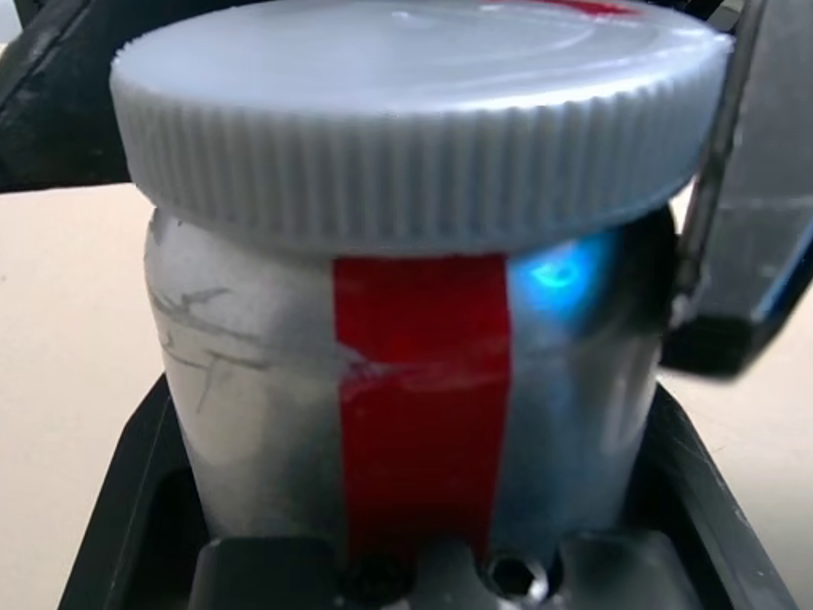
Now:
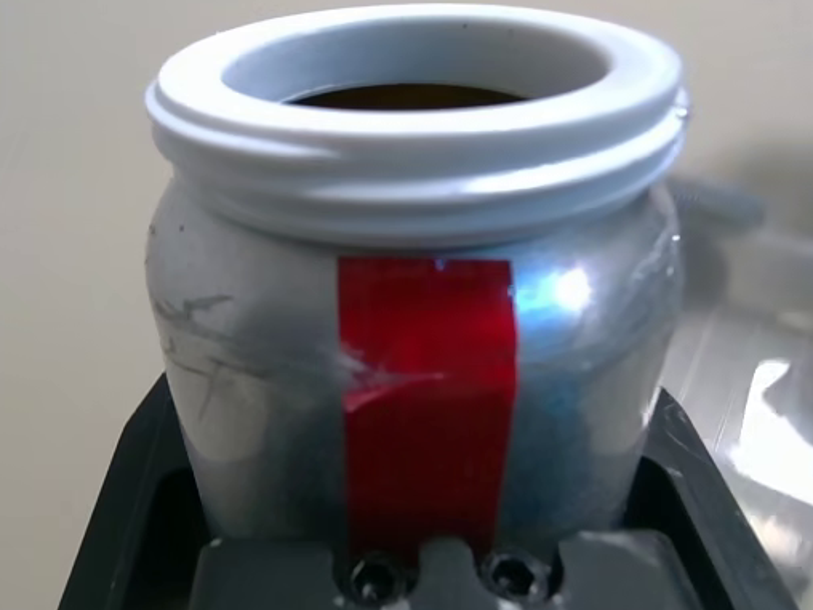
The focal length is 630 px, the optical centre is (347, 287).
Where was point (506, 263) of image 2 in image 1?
moved
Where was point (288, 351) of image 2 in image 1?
moved
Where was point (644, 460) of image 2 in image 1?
on the gripper
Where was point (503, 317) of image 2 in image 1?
moved
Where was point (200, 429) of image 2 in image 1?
on the gripper
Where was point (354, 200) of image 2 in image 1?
moved
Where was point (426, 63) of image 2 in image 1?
out of view
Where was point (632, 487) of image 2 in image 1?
on the gripper
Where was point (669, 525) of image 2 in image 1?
on the gripper
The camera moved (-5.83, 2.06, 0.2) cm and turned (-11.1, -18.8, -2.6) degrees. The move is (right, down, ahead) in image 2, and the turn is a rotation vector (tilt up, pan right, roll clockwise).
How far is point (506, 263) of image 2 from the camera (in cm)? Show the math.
Match in image 1: it moved, so can't triangulate
Depth ~ 5.8 cm
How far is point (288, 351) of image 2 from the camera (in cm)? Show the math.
Match in image 1: it moved, so can't triangulate
Depth ~ 5.8 cm
